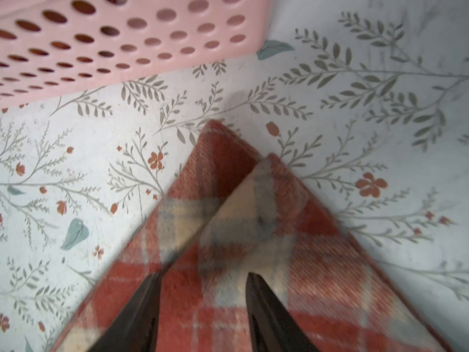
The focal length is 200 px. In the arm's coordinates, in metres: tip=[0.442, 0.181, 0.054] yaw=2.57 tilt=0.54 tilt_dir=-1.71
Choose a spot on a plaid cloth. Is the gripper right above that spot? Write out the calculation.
Plaid cloth: at (236, 210)
Spot straight below the gripper: (225, 250)
Gap right in the picture ≈ 0.010 m
Gap up in the picture ≈ 0.030 m
Picture right, in the arm's axes = (cos(yaw), sin(yaw)) = (cos(2.57), sin(2.57)) = (-0.841, 0.541)
Picture up, in the arm's axes = (-sin(yaw), cos(yaw)) = (-0.541, -0.841)
Move = gap right × picture right + gap up × picture up = 0.010 × (-0.841, 0.541) + 0.030 × (-0.541, -0.841) = (-0.025, -0.020) m
Goal = tip + move = (0.442, 0.181) + (-0.025, -0.020) = (0.417, 0.161) m
Distance to move = √((-0.025)² + (-0.020)²) = 0.032 m
Lined up (within 0.02 m)? 0.032 ≥ 0.02, so no
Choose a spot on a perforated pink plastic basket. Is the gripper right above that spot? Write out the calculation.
Perforated pink plastic basket: at (16, 53)
Spot straight below the gripper: (225, 250)
Gap right in the picture ≈ -0.102 m
Gap up in the picture ≈ 0.111 m
Picture right, in the arm's axes = (cos(yaw), sin(yaw)) = (cos(2.57), sin(2.57)) = (-0.841, 0.541)
Picture up, in the arm's axes = (-sin(yaw), cos(yaw)) = (-0.541, -0.841)
Move = gap right × picture right + gap up × picture up = -0.102 × (-0.841, 0.541) + 0.111 × (-0.541, -0.841) = (0.026, -0.149) m
Goal = tip + move = (0.442, 0.181) + (0.026, -0.149) = (0.468, 0.032) m
Distance to move = √(0.026² + (-0.149)²) = 0.151 m
Lined up (within 0.02 m)? 0.151 ≥ 0.02, so no
